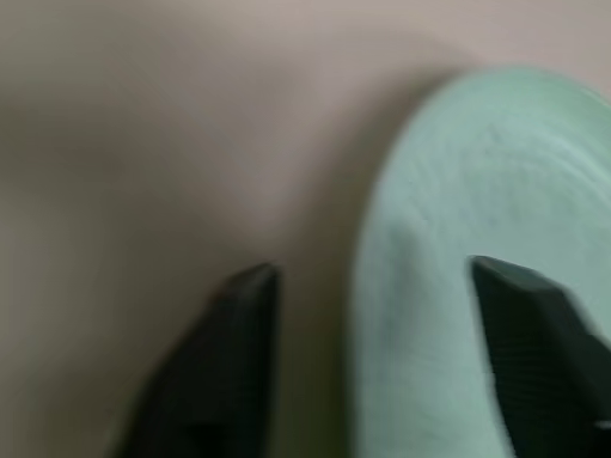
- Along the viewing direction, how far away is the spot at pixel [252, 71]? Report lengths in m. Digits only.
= 0.122
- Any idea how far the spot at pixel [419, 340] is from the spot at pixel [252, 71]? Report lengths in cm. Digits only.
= 8.0
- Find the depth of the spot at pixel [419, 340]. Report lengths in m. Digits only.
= 0.114
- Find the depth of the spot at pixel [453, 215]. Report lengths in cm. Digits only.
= 13.8
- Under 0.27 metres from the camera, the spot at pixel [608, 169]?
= yes
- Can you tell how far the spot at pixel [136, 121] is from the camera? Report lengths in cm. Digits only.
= 10.4
